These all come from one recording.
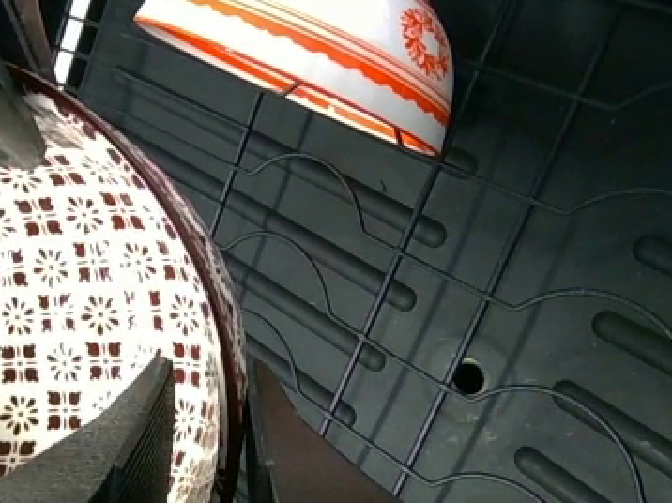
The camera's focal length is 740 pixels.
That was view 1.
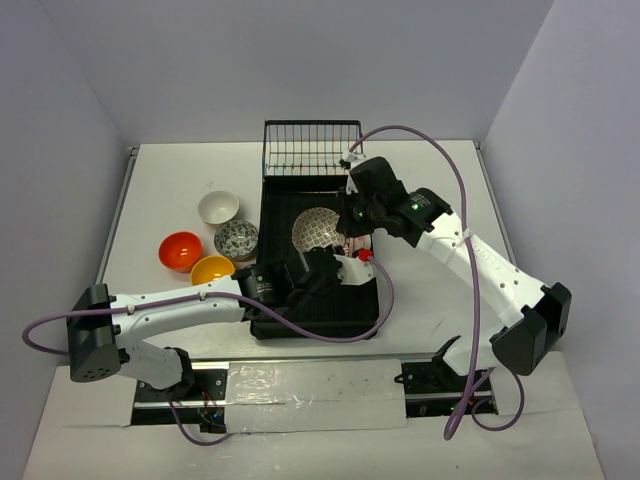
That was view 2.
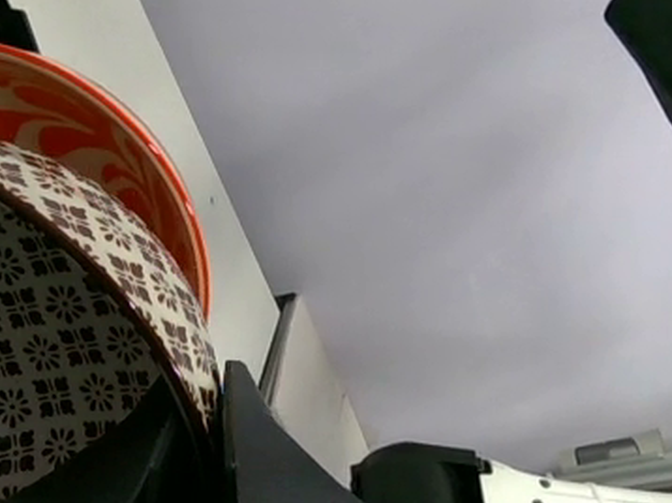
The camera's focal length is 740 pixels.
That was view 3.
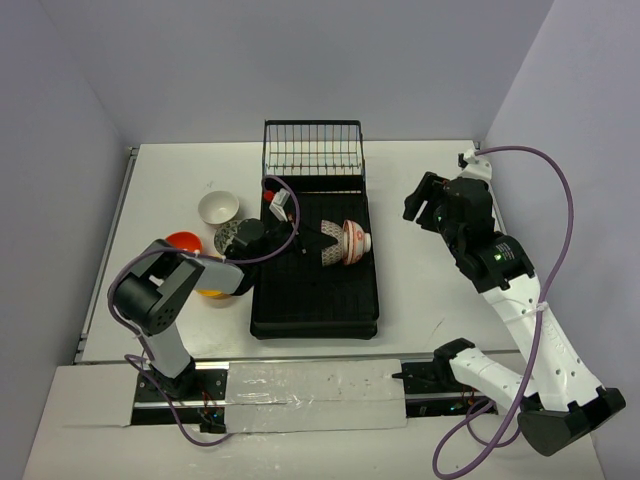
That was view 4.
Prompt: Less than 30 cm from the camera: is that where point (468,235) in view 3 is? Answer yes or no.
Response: No.

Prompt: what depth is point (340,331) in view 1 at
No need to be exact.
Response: 33 cm from the camera.

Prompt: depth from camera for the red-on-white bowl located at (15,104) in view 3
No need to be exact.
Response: It's about 17 cm away.

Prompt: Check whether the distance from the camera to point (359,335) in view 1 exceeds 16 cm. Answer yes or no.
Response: Yes.

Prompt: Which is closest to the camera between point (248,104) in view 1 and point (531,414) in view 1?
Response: Point (531,414) in view 1 is nearer.

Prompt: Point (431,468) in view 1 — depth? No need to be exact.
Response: It's about 31 cm away.

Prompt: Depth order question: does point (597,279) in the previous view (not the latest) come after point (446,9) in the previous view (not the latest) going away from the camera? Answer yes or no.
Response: Yes.

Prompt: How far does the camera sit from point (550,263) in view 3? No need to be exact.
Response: About 71 cm from the camera.

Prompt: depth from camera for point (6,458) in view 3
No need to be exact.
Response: Somewhere near 16 cm.

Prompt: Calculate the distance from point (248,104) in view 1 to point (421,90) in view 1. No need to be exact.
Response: ~15 cm

